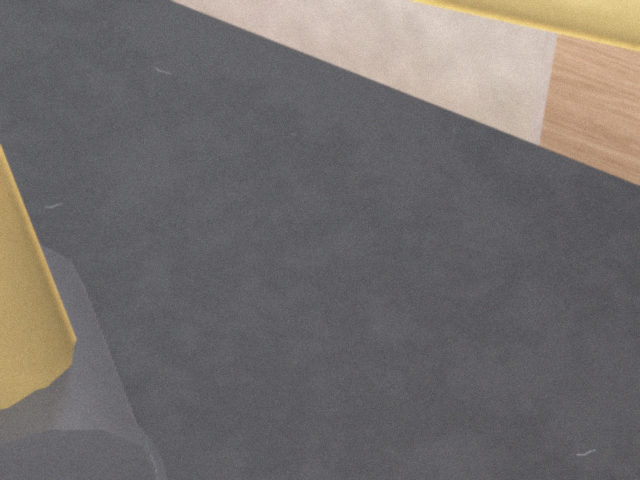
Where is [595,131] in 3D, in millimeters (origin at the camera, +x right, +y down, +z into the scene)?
(348, -137, 1959)

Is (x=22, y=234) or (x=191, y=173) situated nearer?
(x=22, y=234)

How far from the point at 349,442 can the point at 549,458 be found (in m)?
0.098

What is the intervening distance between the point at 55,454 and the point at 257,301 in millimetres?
245

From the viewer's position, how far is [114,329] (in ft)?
2.650

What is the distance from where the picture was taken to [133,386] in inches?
30.78

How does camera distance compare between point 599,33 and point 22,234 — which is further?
point 22,234

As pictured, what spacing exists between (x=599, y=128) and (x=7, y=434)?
1477 millimetres

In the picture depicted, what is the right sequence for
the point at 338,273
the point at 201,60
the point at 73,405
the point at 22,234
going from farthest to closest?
the point at 201,60 > the point at 338,273 > the point at 73,405 > the point at 22,234

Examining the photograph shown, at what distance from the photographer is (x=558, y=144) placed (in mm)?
1941

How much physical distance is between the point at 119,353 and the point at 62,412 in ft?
0.676

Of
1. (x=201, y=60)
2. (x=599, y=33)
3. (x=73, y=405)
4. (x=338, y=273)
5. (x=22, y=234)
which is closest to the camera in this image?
(x=599, y=33)

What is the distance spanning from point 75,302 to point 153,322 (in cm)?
16.2

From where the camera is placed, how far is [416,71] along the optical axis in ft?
6.231

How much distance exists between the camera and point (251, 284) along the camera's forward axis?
2.728 feet

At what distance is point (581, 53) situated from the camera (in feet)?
6.780

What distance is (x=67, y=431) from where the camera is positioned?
23.06 inches

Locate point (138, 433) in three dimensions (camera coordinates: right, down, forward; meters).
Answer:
(-0.073, 0.078, 0.624)

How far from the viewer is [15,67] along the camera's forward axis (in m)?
0.952

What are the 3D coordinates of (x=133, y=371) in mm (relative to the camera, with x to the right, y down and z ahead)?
(-95, 67, 788)

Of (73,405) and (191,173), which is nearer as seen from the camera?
(73,405)

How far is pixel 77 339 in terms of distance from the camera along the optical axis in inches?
24.76
